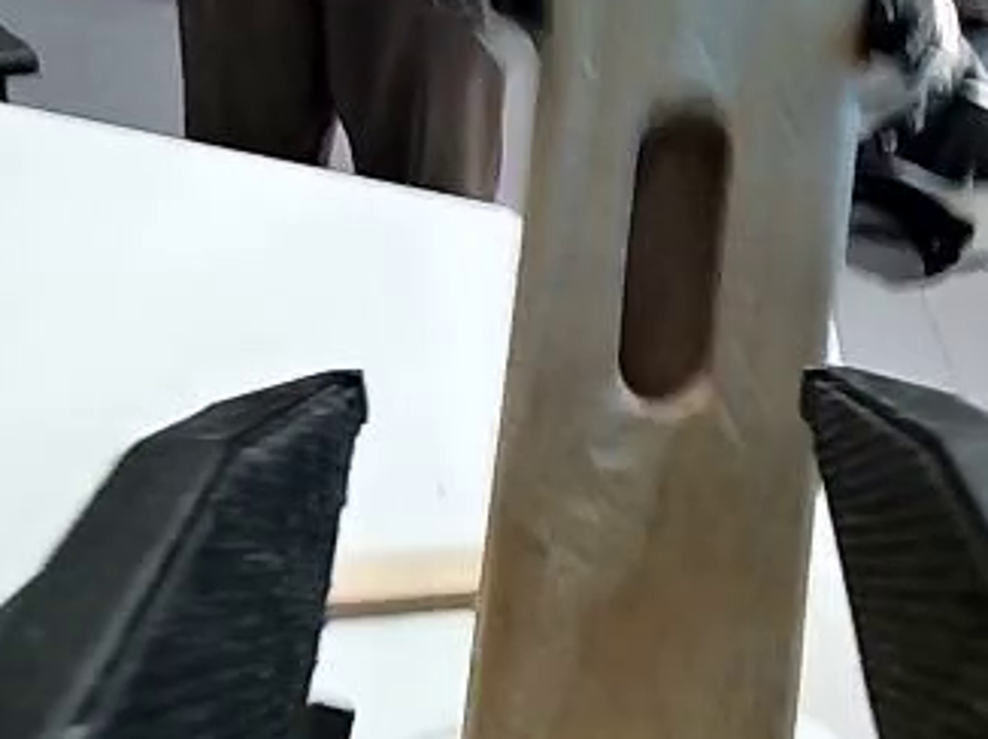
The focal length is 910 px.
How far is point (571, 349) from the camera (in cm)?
10.9
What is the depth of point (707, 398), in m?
0.11
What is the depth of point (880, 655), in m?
0.08
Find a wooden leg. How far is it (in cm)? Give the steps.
Pixel: (634, 679)
Edge pixels: (522, 257), (832, 289)
Size in the image = sqrt((832 - 522)^2 + (289 - 257)^2) = 312 px
Physical size: about 3.8 cm
Distance = focal length * physical size / size in the image = 910 * 3.8 / 312 = 11.1 cm
